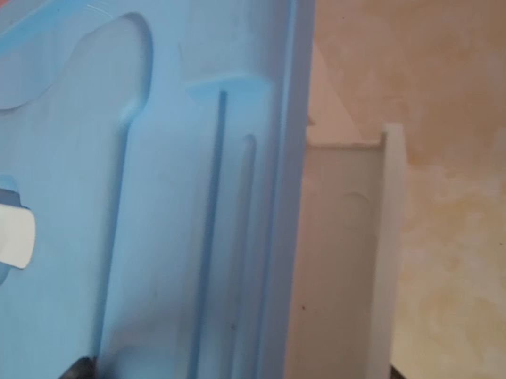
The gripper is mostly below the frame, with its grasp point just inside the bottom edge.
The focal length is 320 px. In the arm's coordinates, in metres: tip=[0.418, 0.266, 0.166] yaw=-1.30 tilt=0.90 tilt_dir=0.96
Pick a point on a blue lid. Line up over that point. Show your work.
Blue lid: at (121, 117)
Going straight down, the gripper lands at: (224, 375)
Offset right in the picture ≈ -0.020 m
Offset up in the picture ≈ 0.073 m
Picture right, in the arm's axes = (cos(yaw), sin(yaw)) = (cos(-1.30), sin(-1.30)) = (0.267, -0.964)
Picture up, in the arm's axes = (-sin(yaw), cos(yaw)) = (0.964, 0.267)
Move = offset right × picture right + offset up × picture up = -0.020 × (0.267, -0.964) + 0.073 × (0.964, 0.267) = (0.065, 0.039) m
New position = tip + move = (0.418, 0.266) + (0.065, 0.039) = (0.483, 0.305) m
Distance to move = √(0.065² + 0.039²) = 0.076 m
Lined up already (within 0.02 m)? 0.076 ≥ 0.02, so no
